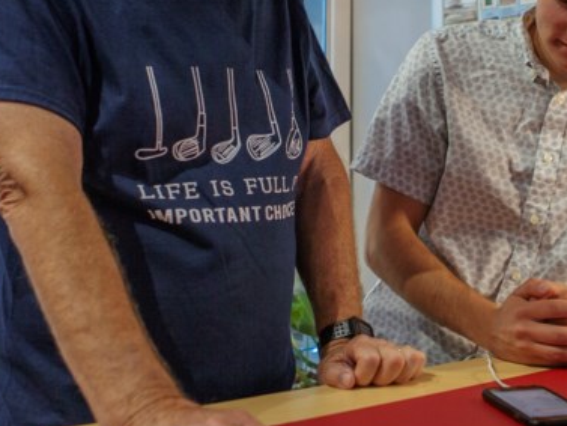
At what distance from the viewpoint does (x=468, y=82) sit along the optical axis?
1.69m

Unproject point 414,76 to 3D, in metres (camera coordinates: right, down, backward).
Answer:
(0.22, -0.23, -1.71)

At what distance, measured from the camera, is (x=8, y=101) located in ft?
3.62

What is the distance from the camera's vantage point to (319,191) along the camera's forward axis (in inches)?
58.3

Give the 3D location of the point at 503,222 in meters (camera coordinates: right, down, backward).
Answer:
(0.36, 0.02, -1.66)

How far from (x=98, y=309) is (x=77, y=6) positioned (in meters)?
0.39

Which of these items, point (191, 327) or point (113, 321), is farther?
point (191, 327)

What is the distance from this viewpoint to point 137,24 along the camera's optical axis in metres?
1.25

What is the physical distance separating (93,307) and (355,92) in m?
2.11

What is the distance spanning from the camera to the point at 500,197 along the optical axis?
164cm

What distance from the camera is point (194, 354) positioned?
1273 millimetres

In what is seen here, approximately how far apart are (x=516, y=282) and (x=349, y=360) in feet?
1.53

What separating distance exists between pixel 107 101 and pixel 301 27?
0.37 meters

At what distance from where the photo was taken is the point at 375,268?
167 cm

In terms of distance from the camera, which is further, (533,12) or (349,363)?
(533,12)

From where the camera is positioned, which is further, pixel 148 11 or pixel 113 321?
pixel 148 11

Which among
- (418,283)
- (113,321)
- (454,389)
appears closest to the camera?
(113,321)

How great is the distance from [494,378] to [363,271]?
155 centimetres

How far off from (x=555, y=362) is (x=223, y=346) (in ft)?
1.44

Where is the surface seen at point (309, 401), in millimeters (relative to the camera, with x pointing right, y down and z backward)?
(31, 209, -1182)

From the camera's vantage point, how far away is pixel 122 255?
1232 millimetres

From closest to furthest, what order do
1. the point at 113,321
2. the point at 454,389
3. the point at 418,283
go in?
1. the point at 113,321
2. the point at 454,389
3. the point at 418,283

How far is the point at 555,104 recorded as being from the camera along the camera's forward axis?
5.36ft
